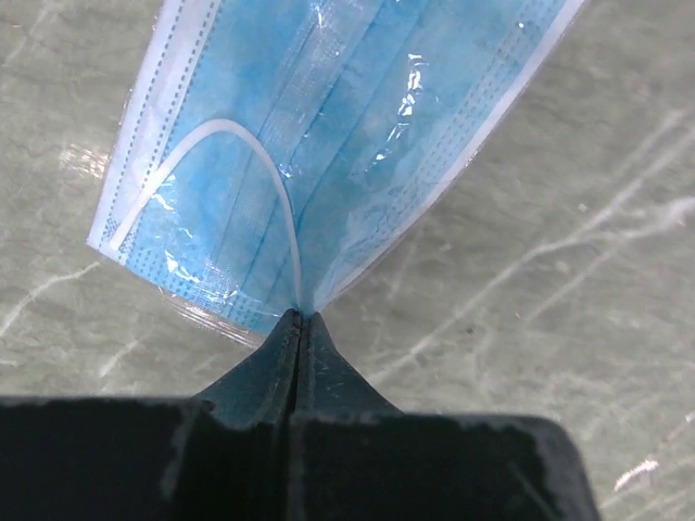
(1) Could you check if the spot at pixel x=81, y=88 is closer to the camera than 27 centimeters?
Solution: yep
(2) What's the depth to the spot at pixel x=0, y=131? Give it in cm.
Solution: 15.9 centimeters
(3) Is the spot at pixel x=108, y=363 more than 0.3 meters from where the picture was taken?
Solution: nope
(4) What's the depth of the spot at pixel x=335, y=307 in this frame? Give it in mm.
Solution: 212 millimeters
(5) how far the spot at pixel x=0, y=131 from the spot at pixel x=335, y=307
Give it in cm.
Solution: 14.5 centimeters
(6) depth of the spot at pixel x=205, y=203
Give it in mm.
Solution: 179 millimeters
